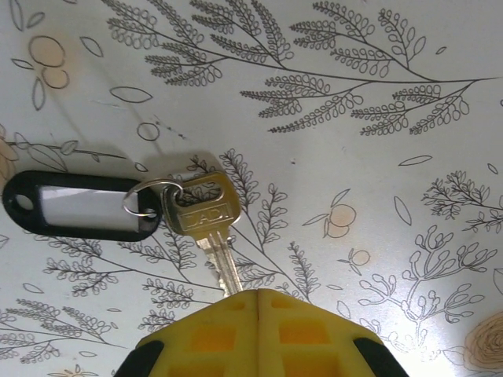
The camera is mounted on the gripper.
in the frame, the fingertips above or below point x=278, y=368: above
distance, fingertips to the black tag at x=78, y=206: 0.07 metres
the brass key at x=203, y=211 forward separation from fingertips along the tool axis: 0.02 metres
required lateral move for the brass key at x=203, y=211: left
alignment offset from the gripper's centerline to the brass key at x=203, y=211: left: 0.02 metres; up: 0.02 metres
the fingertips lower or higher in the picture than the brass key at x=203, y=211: lower
